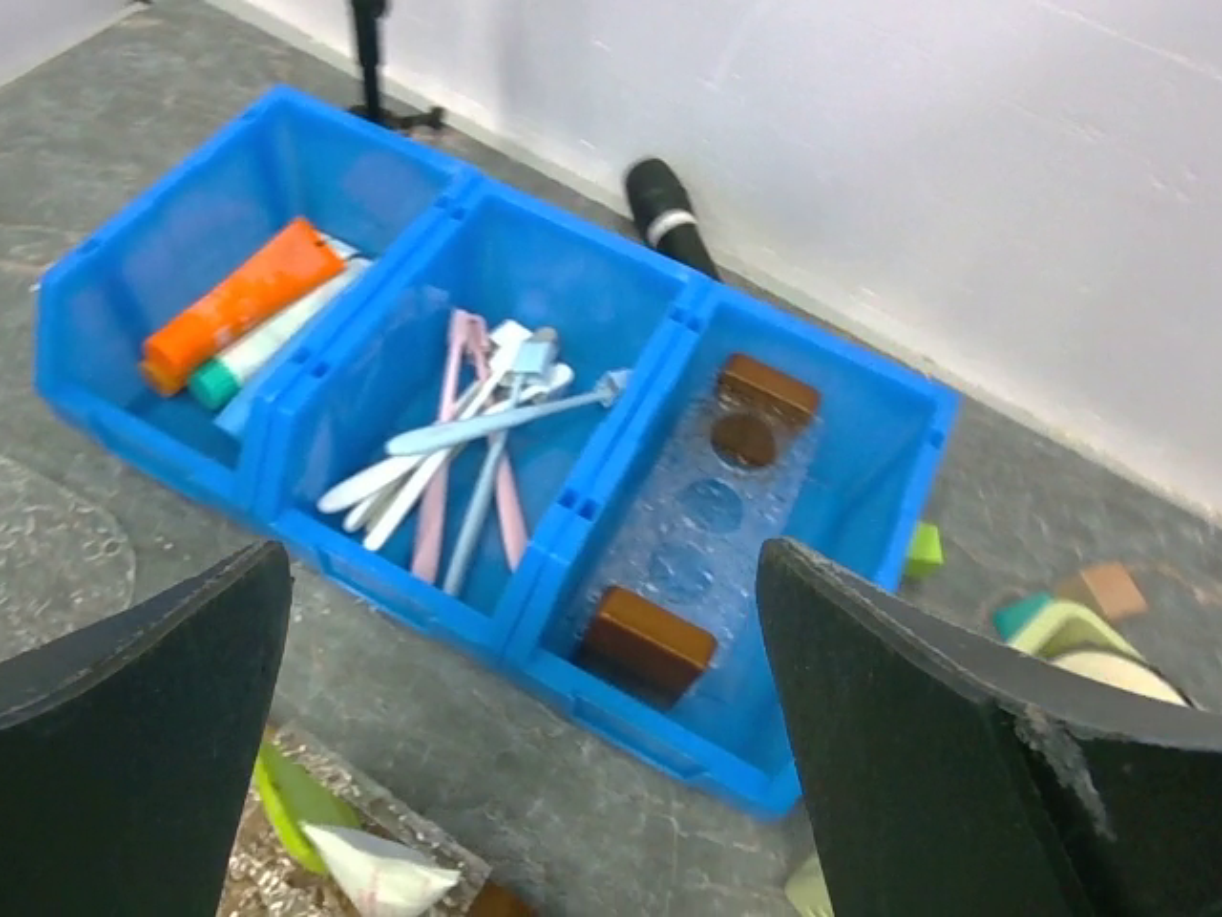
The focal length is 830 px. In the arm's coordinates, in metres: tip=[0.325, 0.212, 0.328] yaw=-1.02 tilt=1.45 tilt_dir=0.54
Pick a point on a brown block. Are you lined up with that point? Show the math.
Brown block: at (650, 644)
Going straight down, the gripper lands at: (465, 829)
Error right in the picture ≈ 0.083 m
Error up in the picture ≈ 0.071 m
Picture right, in the arm's axes = (cos(yaw), sin(yaw)) = (cos(-1.02), sin(-1.02)) = (0.523, -0.852)
Picture up, in the arm's axes = (-sin(yaw), cos(yaw)) = (0.852, 0.523)
Move = error right × picture right + error up × picture up = 0.083 × (0.523, -0.852) + 0.071 × (0.852, 0.523) = (0.104, -0.034) m
Target = tip + move = (0.325, 0.212) + (0.104, -0.034) = (0.429, 0.178) m
Distance to move = √(0.104² + (-0.034)²) = 0.109 m
Lined up (within 0.02 m)? 0.109 ≥ 0.02, so no
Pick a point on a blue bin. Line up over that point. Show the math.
Blue bin: at (886, 449)
Going straight down, the gripper lands at: (465, 829)
Error right in the picture ≈ 0.235 m
Error up in the picture ≈ 0.195 m
Picture right, in the arm's axes = (cos(yaw), sin(yaw)) = (cos(-1.02), sin(-1.02)) = (0.523, -0.852)
Picture up, in the arm's axes = (-sin(yaw), cos(yaw)) = (0.852, 0.523)
Move = error right × picture right + error up × picture up = 0.235 × (0.523, -0.852) + 0.195 × (0.852, 0.523) = (0.289, -0.098) m
Target = tip + move = (0.325, 0.212) + (0.289, -0.098) = (0.614, 0.114) m
Distance to move = √(0.289² + (-0.098)²) = 0.305 m
Lined up before moving (within 0.02 m)? 0.305 ≥ 0.02, so no
